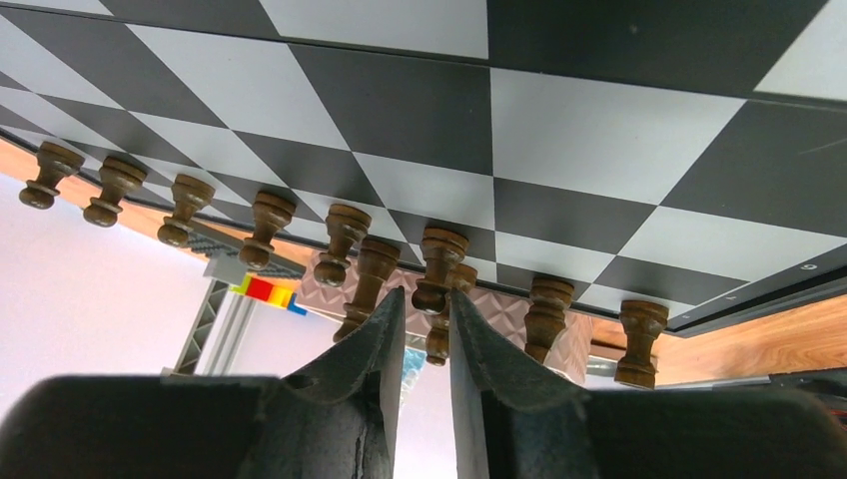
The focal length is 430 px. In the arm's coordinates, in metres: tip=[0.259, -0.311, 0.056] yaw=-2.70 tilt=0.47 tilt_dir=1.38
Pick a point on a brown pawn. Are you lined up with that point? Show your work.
Brown pawn: at (437, 269)
Spot straight below the gripper: (427, 294)
Offset right in the image ≈ 0.001 m
Offset up in the image ≈ 0.005 m
Image right, in the arm's axes = (cos(yaw), sin(yaw)) = (cos(-2.70), sin(-2.70)) = (-0.904, -0.427)
Image up, in the arm's axes = (-sin(yaw), cos(yaw)) = (0.427, -0.904)
Move = offset right × image right + offset up × image up = 0.001 × (-0.904, -0.427) + 0.005 × (0.427, -0.904) = (0.001, -0.005) m
New position = tip + move = (0.259, -0.311) + (0.001, -0.005) = (0.260, -0.316) m
Length of the move = √(0.001² + (-0.005)²) = 0.005 m
Lined up (within 0.02 m)? 0.005 < 0.02, so yes
